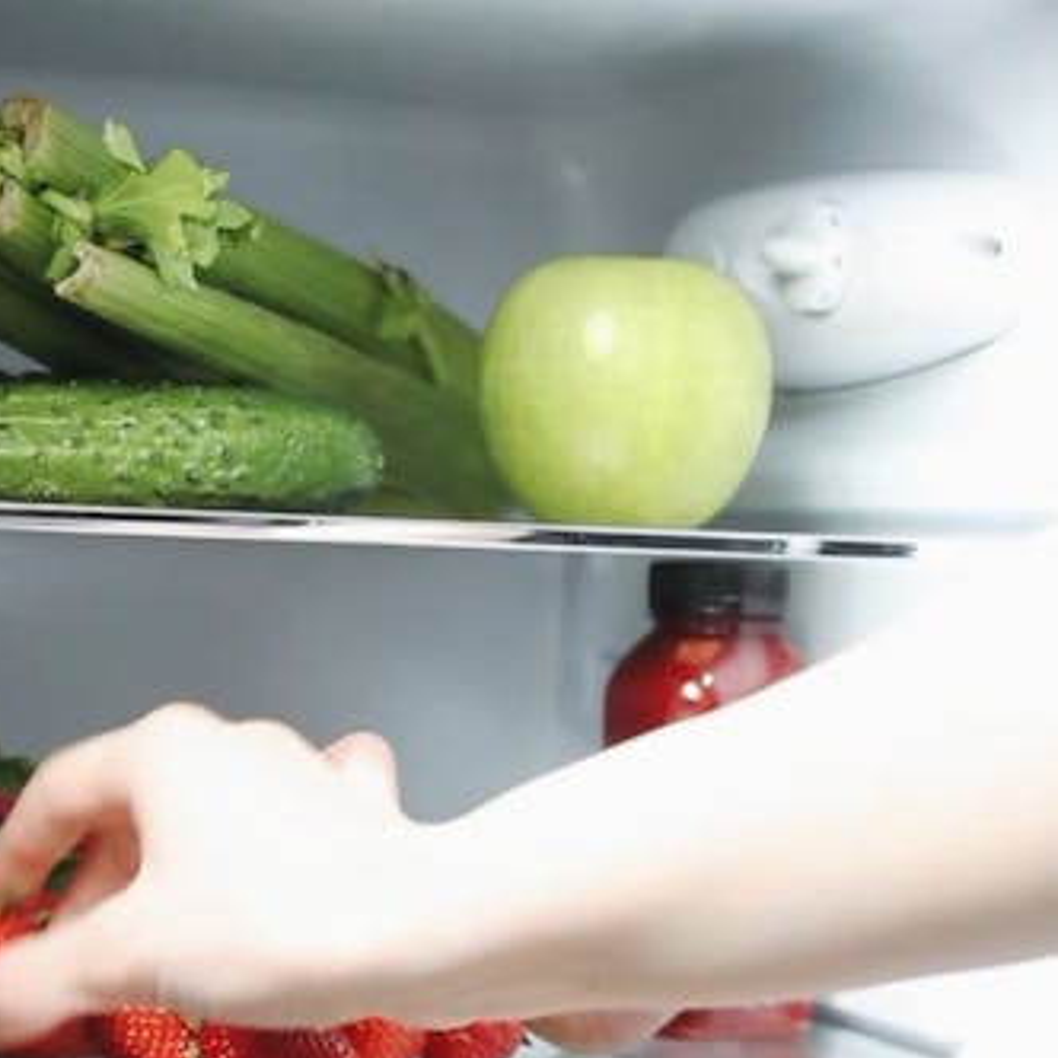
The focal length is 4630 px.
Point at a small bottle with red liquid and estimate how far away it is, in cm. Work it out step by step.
Pixel: (709, 677)
Opposite edges: (702, 562), (728, 1034)
Size in pixels = sqrt((728 - 702)**2 + (1034 - 562)**2) = 473 px
Physical size ~ 13.0 cm
Distance = focal length * physical size / size in pixels = 4630 * 13.0 / 473 = 127.3 cm
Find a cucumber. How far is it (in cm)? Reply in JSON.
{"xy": [129, 447], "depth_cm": 114.8}
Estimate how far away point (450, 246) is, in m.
1.357
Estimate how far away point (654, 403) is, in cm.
118.5
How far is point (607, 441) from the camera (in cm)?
118.9
